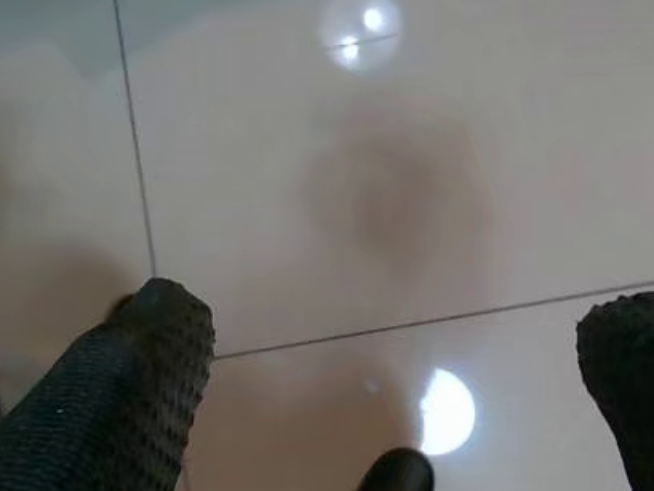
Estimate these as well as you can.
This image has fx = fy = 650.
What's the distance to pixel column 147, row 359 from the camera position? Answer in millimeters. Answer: 78mm
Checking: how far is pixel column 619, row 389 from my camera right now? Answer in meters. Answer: 0.088m
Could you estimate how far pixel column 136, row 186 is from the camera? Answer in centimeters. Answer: 74.3cm
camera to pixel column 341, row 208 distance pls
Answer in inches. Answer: 26.5in
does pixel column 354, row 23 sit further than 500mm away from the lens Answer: Yep
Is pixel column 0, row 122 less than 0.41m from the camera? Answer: Nope
